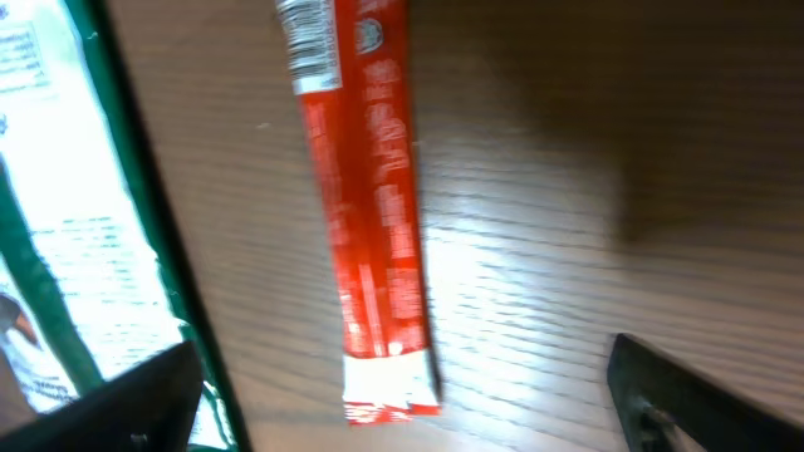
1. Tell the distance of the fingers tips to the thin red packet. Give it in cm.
8.9 cm
